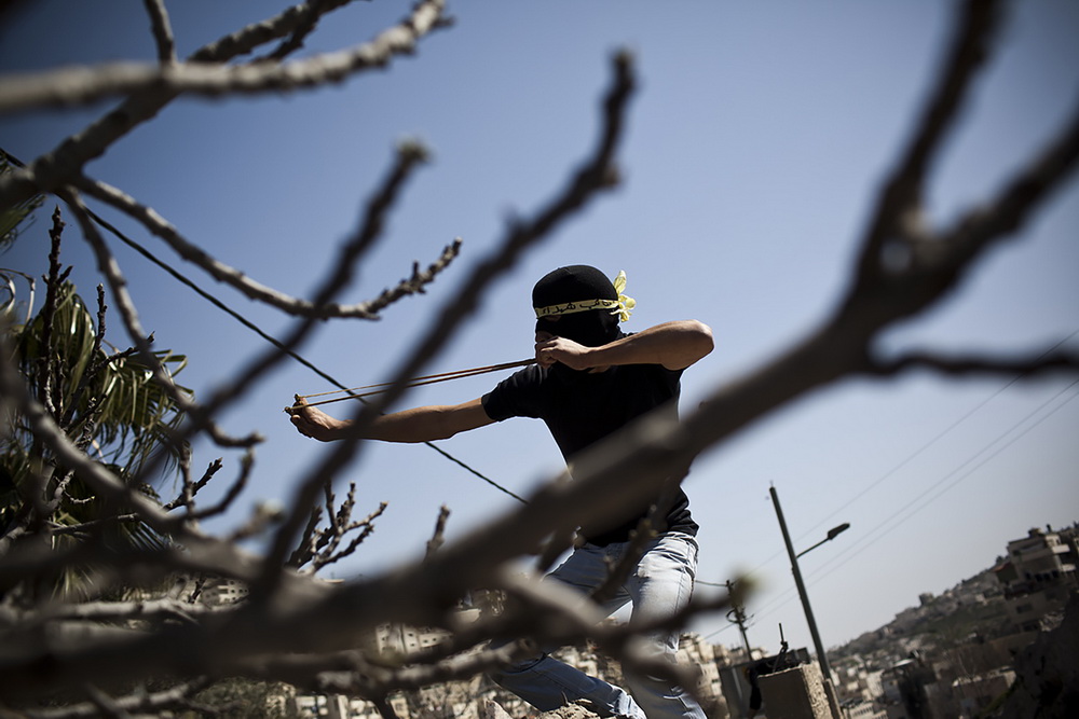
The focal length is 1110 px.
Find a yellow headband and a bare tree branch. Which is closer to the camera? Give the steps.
Yellow headband: at (595, 304), depth ≈ 296.2 cm
Bare tree branch: at (468, 300), depth ≈ 126.1 cm
Compare the depths: 126.1 < 296.2
Closer to the camera: bare tree branch
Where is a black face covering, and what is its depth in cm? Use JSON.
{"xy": [575, 292], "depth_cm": 296.6}
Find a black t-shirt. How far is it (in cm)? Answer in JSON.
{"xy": [592, 416], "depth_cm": 287.9}
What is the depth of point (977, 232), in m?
1.159
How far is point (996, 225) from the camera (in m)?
1.159
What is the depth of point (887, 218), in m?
1.173
